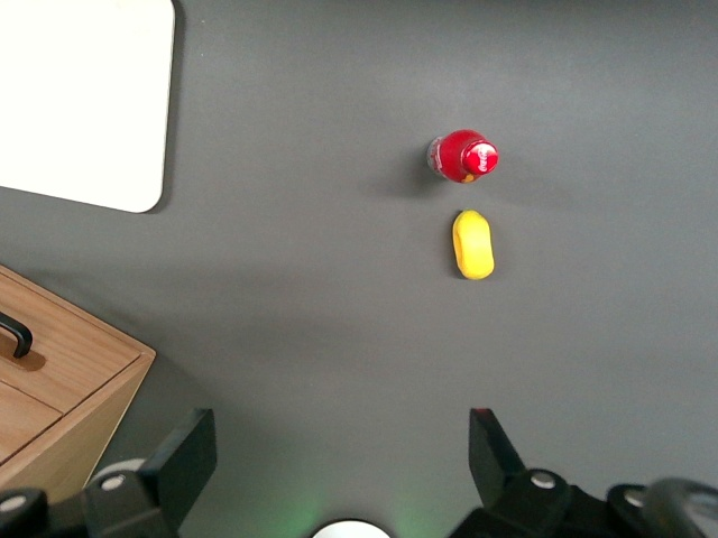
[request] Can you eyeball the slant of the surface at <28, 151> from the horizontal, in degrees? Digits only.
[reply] 0
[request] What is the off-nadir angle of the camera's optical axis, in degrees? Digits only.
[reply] 15
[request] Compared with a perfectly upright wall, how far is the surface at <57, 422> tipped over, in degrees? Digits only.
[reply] 1
